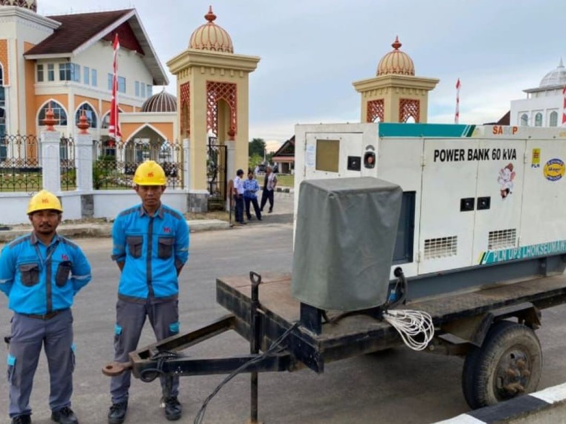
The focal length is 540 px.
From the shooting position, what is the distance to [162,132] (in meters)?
33.7

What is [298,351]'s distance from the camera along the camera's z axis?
122 inches

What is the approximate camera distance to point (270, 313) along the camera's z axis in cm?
340

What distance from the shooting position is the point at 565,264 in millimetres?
4658

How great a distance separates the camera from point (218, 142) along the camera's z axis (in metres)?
17.3

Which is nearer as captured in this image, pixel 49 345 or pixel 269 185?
pixel 49 345

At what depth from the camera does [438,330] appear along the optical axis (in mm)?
3760

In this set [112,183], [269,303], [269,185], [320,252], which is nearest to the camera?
[320,252]

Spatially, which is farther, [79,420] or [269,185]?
[269,185]

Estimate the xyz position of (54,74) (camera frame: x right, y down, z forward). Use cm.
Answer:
(-1490, -899, 3546)

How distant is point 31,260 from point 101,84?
3808 centimetres

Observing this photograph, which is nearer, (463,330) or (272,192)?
(463,330)

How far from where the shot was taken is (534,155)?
166 inches

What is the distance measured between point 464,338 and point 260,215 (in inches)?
495

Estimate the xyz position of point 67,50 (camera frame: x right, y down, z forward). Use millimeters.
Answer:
(-13612, -10209, 34305)

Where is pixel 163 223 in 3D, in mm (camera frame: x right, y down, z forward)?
(-855, 82, 3888)

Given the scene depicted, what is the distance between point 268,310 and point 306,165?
1203 mm

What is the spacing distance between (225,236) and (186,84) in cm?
573

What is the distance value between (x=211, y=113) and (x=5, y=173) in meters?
5.81

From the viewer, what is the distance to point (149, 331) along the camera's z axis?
18.6 feet

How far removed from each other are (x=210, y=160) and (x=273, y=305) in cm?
1345

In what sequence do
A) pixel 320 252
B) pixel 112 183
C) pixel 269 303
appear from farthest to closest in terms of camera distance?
pixel 112 183 > pixel 269 303 > pixel 320 252

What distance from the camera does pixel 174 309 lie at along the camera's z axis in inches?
155
